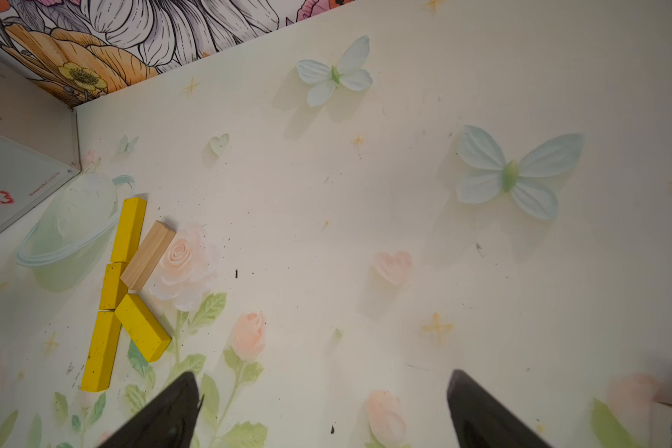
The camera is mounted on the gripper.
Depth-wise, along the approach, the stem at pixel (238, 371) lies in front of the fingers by 129 mm.
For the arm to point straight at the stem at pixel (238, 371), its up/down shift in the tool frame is 167 mm down.
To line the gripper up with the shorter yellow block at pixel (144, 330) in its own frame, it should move 224 mm to the left and 155 mm down.
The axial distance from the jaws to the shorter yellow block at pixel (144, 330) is 172 mm.
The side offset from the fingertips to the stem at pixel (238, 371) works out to 95 mm to the left.
